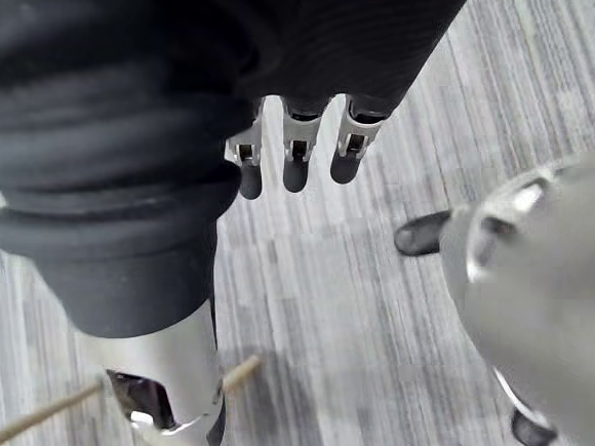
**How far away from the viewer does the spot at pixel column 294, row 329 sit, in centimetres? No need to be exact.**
The distance from the camera to the spot at pixel column 294, row 329 is 62 cm.

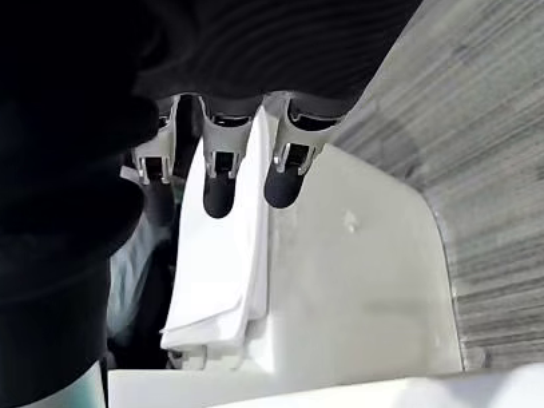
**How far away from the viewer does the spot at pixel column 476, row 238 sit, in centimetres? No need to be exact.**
The distance from the camera to the spot at pixel column 476, row 238 is 75 cm.

